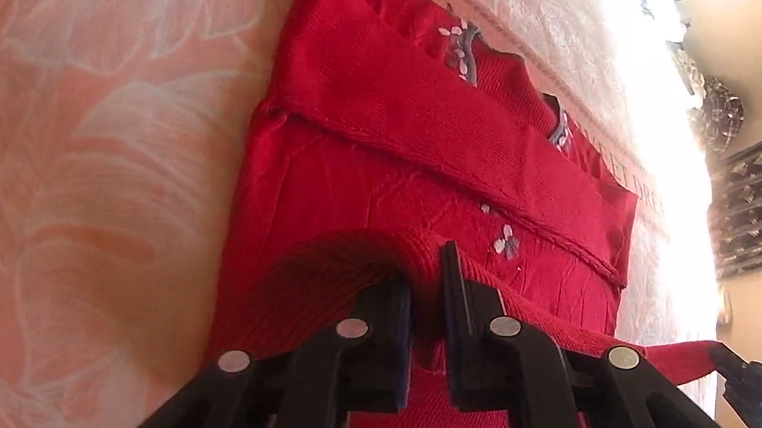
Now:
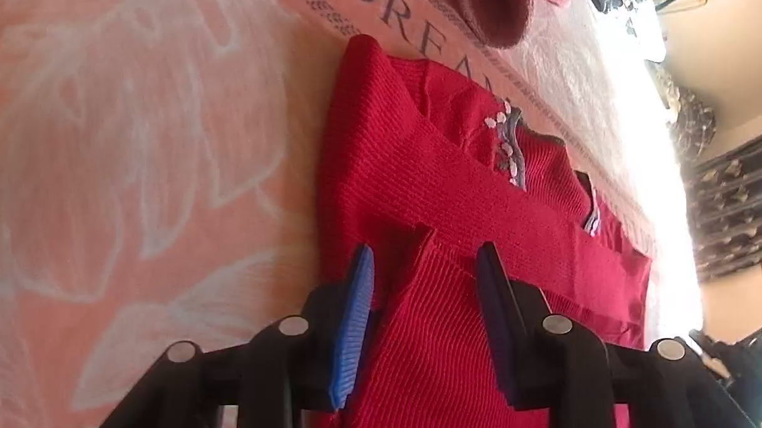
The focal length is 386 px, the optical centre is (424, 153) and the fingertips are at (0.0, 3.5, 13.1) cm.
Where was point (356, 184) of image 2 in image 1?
[305, 37]
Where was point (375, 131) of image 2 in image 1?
[326, 9]
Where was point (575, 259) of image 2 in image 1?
[527, 153]
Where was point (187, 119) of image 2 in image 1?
out of view
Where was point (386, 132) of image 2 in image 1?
[336, 12]
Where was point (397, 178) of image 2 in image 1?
[343, 41]
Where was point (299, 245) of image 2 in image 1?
[257, 73]
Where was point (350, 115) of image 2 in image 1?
out of view
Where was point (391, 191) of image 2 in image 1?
[336, 47]
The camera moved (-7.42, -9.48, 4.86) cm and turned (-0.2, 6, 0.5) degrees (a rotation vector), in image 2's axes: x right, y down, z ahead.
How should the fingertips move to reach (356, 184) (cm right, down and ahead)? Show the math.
In image 1: (305, 37)
Lens distortion: too large to triangulate
Estimated depth ~ 18.8 cm
Right of the camera = (x - centre x) * depth / focal length = (356 - 424) * 18.8 / 386 = -3.3 cm
Down from the camera = (y - centre y) * depth / focal length = (184 - 153) * 18.8 / 386 = 1.5 cm
Offset = (right, down, depth) - fingertips = (-3.3, 1.5, 18.8) - (0.0, 3.5, 13.1) = (-3.3, -2.0, 5.7) cm
Between the fingers? no
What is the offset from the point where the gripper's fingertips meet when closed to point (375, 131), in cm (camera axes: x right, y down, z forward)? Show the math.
In image 1: (326, 9)
Lens distortion: too large to triangulate
Estimated depth ~ 20.4 cm
Right of the camera = (x - centre x) * depth / focal length = (375 - 424) * 20.4 / 386 = -2.6 cm
Down from the camera = (y - centre y) * depth / focal length = (131 - 153) * 20.4 / 386 = -1.2 cm
Offset = (right, down, depth) - fingertips = (-2.6, -1.2, 20.4) - (0.0, 3.5, 13.1) = (-2.6, -4.7, 7.3) cm
Between the fingers? no
